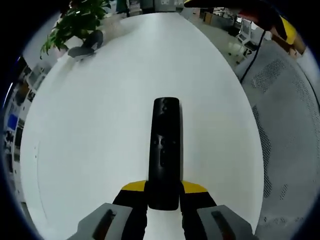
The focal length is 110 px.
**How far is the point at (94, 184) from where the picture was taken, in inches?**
5 in

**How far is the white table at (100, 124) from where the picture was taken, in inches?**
6 in

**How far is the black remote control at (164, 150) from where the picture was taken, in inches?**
5 in

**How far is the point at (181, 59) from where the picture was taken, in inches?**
8 in

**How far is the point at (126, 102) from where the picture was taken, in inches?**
7 in

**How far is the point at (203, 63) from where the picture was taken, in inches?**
8 in

